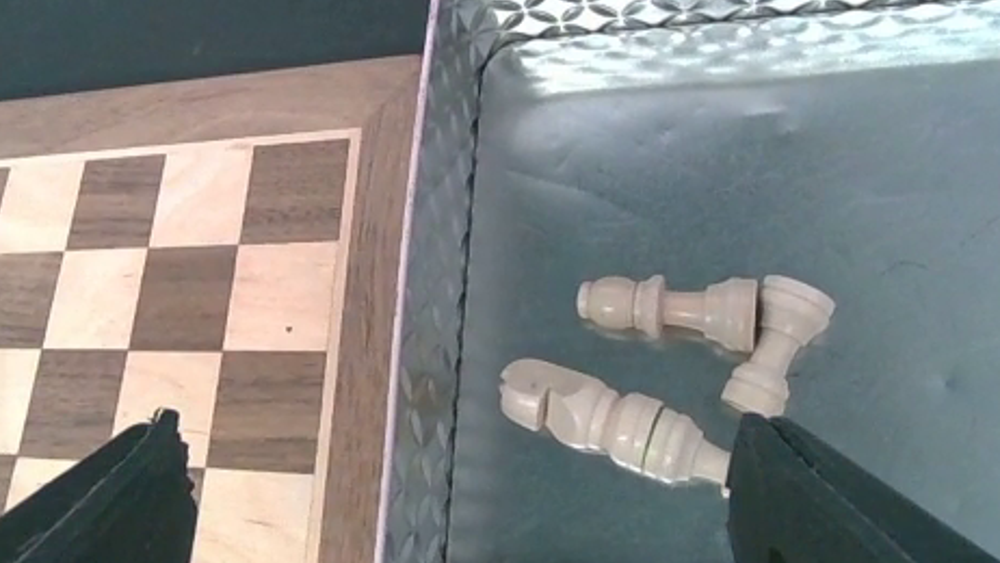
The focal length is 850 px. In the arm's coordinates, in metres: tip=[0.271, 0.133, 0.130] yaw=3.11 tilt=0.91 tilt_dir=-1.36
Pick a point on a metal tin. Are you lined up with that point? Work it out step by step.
Metal tin: at (869, 100)
Where the gripper would land, going straight down: (608, 509)
Offset right in the image ≈ 0.074 m
Offset up in the image ≈ 0.096 m
Image right, in the arm's axes = (cos(yaw), sin(yaw)) = (cos(3.11), sin(3.11)) = (-1.000, 0.032)
Image up, in the arm's axes = (-sin(yaw), cos(yaw)) = (-0.032, -1.000)
Move = offset right · image right + offset up · image up = 0.074 · (-1.000, 0.032) + 0.096 · (-0.032, -1.000) = (-0.077, -0.094) m
Goal = tip + move = (0.271, 0.133) + (-0.077, -0.094) = (0.194, 0.039) m
Length of the move = √((-0.077)² + (-0.094)²) = 0.122 m
Lined up (within 0.02 m)? 0.122 ≥ 0.02, so no
